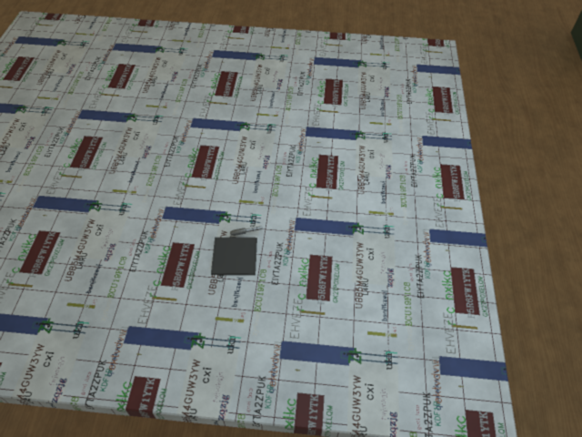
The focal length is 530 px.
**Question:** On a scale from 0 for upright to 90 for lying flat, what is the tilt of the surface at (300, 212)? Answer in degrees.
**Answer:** 90

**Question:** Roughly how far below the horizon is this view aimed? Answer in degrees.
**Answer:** 53

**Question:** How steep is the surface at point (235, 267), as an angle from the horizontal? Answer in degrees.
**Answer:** 0

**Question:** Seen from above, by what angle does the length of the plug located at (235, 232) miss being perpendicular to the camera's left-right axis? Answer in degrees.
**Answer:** 76

